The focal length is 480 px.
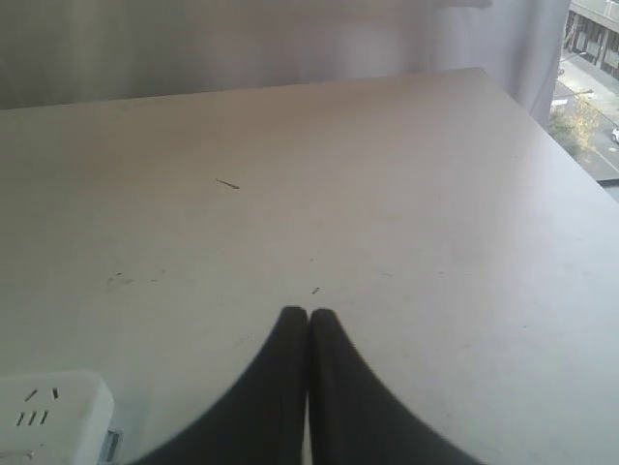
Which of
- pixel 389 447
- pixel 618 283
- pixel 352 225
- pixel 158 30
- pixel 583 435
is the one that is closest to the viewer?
pixel 389 447

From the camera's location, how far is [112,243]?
43.6cm

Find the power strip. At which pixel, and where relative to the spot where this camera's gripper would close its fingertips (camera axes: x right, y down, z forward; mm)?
(48, 416), offset (-134, 74, 130)

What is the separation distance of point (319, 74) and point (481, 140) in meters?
0.333

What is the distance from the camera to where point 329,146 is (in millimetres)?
565

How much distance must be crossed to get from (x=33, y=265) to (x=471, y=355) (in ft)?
1.191

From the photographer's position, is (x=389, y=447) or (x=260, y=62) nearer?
(x=389, y=447)

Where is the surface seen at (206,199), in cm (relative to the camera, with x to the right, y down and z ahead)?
(-10.5, -1.3, 48.8)

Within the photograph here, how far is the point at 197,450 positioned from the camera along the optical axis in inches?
2.37

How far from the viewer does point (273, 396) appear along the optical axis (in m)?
0.076

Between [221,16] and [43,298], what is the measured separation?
511 millimetres

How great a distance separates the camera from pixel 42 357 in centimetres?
33.1

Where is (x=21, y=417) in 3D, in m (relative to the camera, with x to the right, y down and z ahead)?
(-0.150, 0.107, 0.251)

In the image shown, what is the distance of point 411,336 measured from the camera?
1.050 feet

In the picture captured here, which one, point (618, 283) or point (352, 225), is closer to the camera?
point (618, 283)

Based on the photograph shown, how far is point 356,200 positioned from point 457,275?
5.26 inches

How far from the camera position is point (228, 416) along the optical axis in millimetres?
71

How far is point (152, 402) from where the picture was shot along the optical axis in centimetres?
29.4
